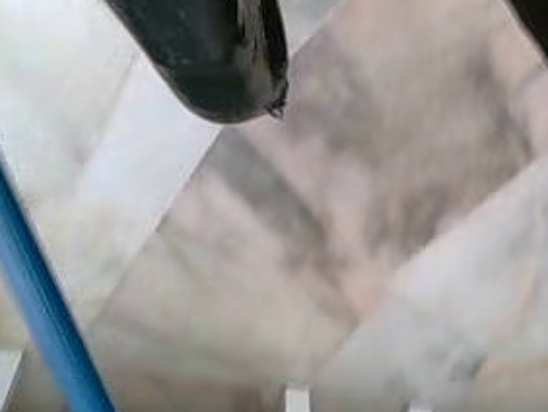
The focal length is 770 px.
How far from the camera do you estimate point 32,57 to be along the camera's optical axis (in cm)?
84.1

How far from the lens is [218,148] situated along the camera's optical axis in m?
0.911

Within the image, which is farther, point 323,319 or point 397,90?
point 323,319

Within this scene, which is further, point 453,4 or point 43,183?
point 43,183

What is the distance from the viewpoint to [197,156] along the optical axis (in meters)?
0.919

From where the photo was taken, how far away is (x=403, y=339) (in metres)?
1.100

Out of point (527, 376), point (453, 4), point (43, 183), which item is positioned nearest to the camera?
point (453, 4)

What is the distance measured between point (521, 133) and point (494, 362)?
0.398m

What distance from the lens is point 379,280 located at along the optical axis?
3.392ft

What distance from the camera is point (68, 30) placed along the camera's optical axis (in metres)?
0.821

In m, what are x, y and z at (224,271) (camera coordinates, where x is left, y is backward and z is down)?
(0.060, -1.024, 0.082)

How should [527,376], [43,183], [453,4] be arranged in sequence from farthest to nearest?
[527,376] > [43,183] > [453,4]

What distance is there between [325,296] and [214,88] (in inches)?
38.59

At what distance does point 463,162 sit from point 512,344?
338 mm

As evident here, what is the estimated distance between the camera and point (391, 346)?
111.2cm

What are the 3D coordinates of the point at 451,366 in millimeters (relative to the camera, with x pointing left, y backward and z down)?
(-261, -1136, 233)

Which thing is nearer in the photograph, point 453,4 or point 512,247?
point 453,4

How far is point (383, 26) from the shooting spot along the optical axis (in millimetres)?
819

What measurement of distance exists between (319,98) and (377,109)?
6.8 centimetres

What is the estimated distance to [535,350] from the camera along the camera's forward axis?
43.93 inches

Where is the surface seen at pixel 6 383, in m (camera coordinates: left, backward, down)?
(0.340, -1.066, 0.227)

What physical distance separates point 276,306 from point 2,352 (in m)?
0.371

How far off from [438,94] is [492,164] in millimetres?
121
